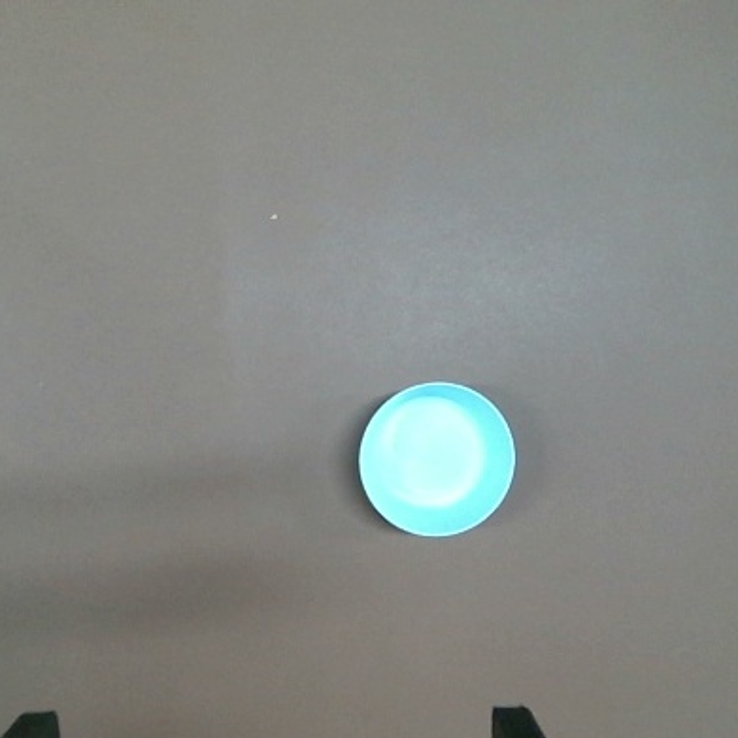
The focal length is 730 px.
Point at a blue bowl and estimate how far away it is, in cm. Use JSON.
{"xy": [436, 452], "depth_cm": 60.2}
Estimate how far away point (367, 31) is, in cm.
56.2
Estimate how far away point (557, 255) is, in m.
0.586
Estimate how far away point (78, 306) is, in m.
0.590
